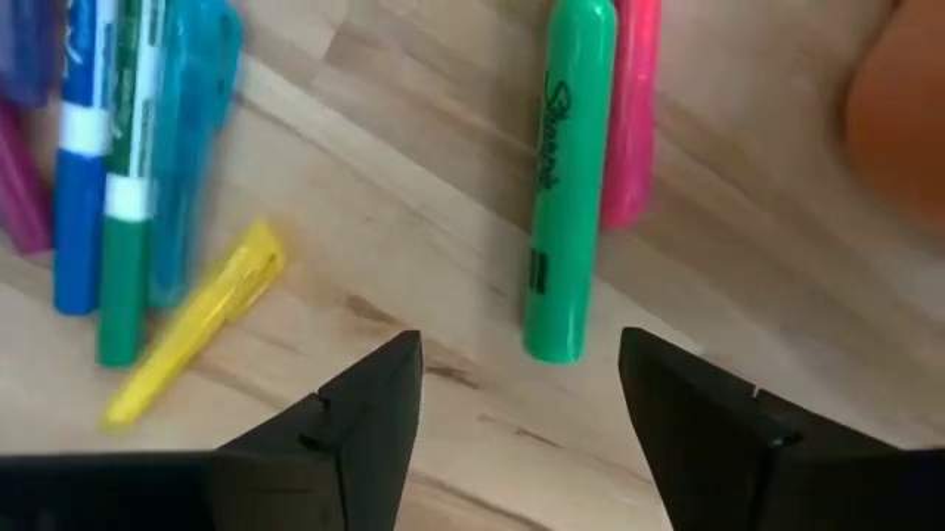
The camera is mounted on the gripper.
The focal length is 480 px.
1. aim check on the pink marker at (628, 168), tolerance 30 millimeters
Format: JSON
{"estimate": false}
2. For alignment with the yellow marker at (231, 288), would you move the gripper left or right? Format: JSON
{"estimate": "left"}
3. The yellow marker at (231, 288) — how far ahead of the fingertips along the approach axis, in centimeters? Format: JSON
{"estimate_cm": 2.8}
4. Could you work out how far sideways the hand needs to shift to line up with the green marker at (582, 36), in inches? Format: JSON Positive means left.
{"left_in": -0.5}
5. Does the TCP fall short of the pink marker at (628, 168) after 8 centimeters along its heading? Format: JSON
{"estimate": false}
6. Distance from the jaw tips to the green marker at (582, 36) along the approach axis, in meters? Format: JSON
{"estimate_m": 0.028}
